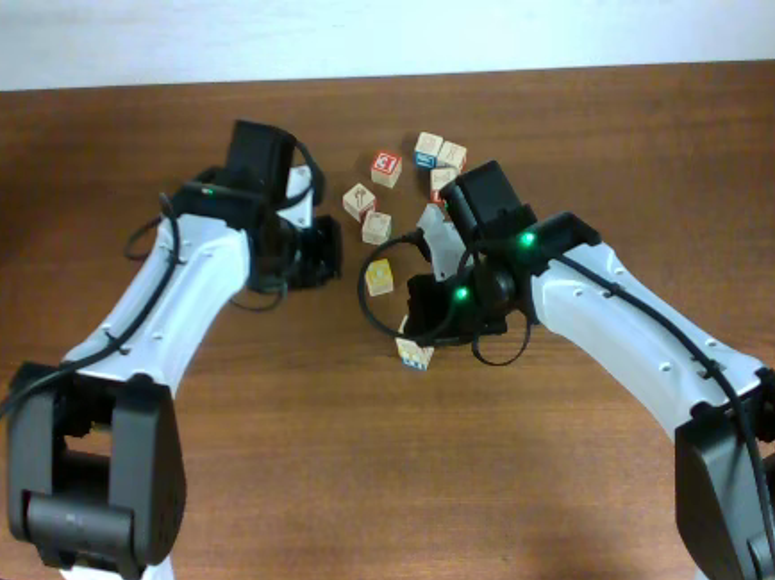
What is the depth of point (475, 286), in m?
0.73
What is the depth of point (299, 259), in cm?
78.2
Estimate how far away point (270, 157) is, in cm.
71.2
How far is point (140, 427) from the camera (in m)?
0.47
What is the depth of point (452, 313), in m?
0.76
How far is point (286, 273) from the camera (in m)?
0.79
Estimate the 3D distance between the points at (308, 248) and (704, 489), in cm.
45.2
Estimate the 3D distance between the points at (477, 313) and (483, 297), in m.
0.02
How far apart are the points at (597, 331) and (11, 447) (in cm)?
38.2
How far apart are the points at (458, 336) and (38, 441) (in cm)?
40.2
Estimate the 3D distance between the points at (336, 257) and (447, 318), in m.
0.13
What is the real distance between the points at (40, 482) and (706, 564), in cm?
41.5
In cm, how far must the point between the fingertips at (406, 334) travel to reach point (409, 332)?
1.6
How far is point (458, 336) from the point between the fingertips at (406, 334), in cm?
10.5
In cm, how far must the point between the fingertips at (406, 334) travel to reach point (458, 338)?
10.5
